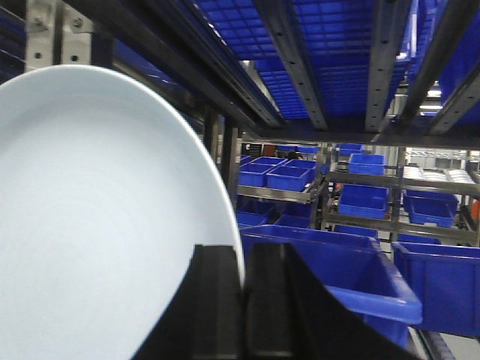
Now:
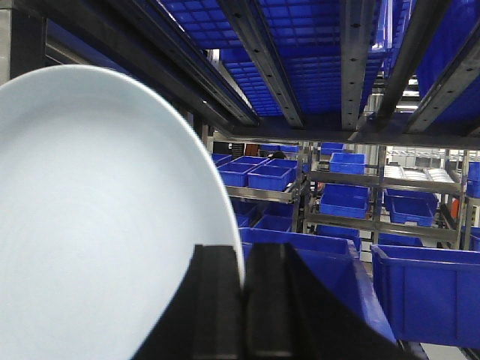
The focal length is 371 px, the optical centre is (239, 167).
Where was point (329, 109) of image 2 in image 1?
[353, 113]
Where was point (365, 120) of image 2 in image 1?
[387, 122]
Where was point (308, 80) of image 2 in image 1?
[335, 86]
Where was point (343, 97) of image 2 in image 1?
[368, 102]
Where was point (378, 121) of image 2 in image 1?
[400, 123]
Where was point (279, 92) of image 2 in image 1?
[308, 98]
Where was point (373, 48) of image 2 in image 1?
[398, 57]
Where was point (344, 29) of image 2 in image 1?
[374, 42]
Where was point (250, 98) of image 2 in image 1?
[278, 103]
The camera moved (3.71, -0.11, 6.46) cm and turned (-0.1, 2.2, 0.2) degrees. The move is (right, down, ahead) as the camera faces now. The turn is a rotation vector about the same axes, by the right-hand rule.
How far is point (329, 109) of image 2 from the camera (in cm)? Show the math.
Match in image 1: (353, 113)
Lens distortion: small
With the camera's turn undone = (353, 113) rotated by (0.1, -2.2, -0.2) degrees = (337, 113)
Parallax in x = 337 - 329 = 8 px, too small to triangulate
Depth ≈ 101.0 cm
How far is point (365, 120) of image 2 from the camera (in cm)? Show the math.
Match in image 1: (387, 122)
Lens distortion: small
With the camera's turn undone = (387, 122) rotated by (0.1, -2.2, -0.2) degrees = (371, 122)
Parallax in x = 371 - 365 = 6 px, too small to triangulate
Depth ≈ 102.5 cm
